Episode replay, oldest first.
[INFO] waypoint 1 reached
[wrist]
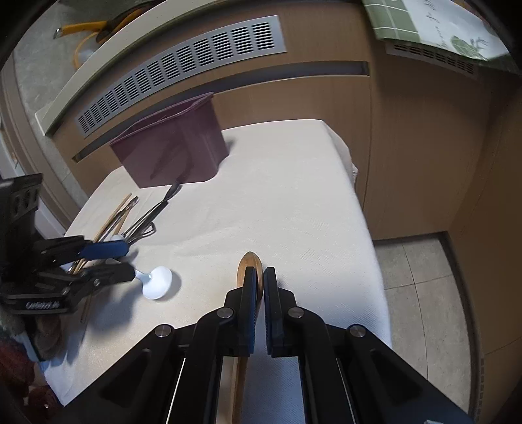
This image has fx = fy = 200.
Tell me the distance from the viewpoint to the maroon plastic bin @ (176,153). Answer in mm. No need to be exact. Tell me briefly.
239 mm from the camera.
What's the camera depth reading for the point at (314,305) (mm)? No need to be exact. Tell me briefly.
About 128 mm.
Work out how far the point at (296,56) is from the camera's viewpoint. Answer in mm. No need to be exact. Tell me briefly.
261 mm from the camera.
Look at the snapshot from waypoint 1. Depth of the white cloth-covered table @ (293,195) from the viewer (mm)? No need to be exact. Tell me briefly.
Around 208 mm.
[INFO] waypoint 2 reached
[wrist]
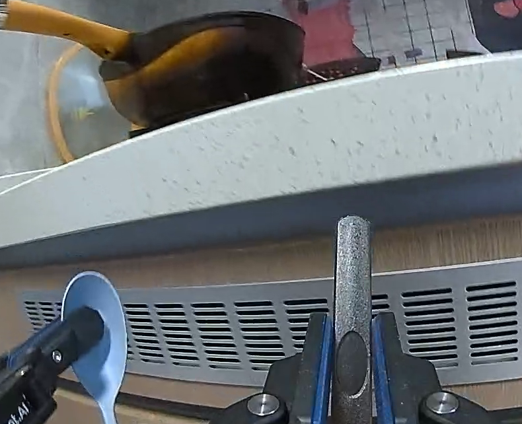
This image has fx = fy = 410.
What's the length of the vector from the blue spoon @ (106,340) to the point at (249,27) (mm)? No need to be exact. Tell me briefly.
Just about 396 mm.
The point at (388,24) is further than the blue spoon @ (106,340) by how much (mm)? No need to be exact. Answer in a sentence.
I'd say 516 mm.
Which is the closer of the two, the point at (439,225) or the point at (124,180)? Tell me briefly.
Should be the point at (439,225).
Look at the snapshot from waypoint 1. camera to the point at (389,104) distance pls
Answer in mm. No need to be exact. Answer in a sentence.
It's roughly 287 mm from the lens.
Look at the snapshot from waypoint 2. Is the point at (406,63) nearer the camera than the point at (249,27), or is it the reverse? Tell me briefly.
The point at (249,27), by the look of it.
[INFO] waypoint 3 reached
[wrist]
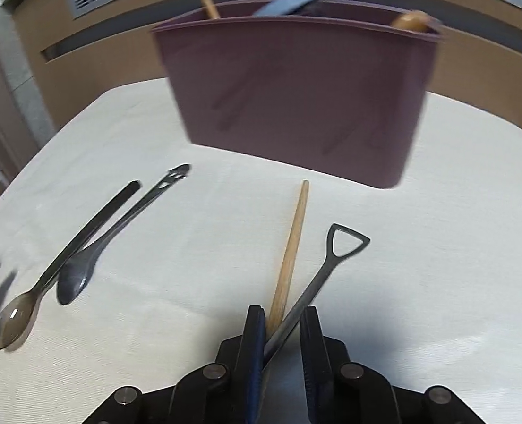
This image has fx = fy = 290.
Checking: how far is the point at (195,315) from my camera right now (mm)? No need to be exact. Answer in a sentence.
The camera is 134 mm from the point at (195,315).
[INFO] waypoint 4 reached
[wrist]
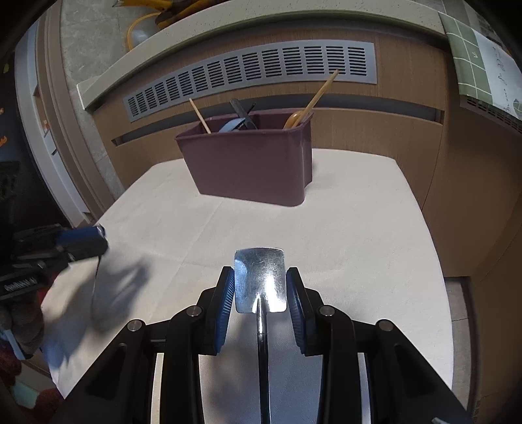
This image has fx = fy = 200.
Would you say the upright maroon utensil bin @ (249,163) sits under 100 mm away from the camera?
No.
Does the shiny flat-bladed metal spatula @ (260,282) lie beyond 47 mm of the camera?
Yes.
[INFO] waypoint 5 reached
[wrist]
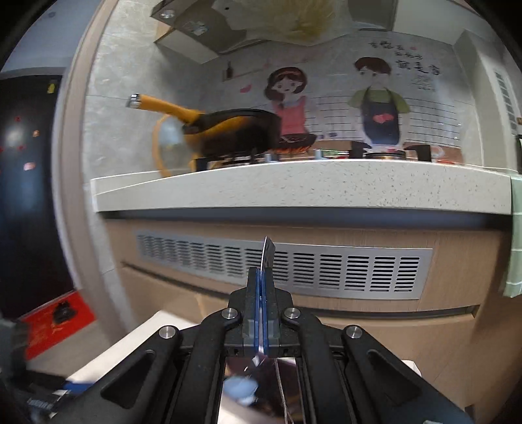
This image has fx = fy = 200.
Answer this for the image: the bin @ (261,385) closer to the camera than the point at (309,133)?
Yes.
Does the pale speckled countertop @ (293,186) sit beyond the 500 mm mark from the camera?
No.
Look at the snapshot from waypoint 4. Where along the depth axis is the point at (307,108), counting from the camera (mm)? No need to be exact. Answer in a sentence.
Its depth is about 180 mm.
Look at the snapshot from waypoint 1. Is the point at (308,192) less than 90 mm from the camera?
No.
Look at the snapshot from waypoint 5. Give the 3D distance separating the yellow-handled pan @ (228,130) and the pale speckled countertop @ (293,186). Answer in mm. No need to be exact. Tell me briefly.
315 mm or so.
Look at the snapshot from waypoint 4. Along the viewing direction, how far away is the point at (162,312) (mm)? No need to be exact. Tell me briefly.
Around 172 mm.
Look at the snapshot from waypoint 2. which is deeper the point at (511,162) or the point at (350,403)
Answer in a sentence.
The point at (511,162) is more distant.
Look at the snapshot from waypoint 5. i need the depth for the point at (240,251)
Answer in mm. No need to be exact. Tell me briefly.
Close to 307 mm.
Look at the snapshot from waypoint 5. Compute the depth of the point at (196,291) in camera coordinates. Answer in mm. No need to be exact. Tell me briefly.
Around 392 mm.
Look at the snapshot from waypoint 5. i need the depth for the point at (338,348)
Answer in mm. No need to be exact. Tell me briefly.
62 mm, roughly.
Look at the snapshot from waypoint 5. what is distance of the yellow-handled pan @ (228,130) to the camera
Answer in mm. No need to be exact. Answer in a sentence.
The yellow-handled pan @ (228,130) sits about 456 mm away.
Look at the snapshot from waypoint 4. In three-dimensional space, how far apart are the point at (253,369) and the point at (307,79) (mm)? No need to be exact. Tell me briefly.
approx 400 mm
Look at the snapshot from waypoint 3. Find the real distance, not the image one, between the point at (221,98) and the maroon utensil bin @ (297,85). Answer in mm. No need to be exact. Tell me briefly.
Roughly 58 mm in a straight line.
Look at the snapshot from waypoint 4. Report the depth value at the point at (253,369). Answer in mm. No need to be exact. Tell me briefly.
Around 123 mm.
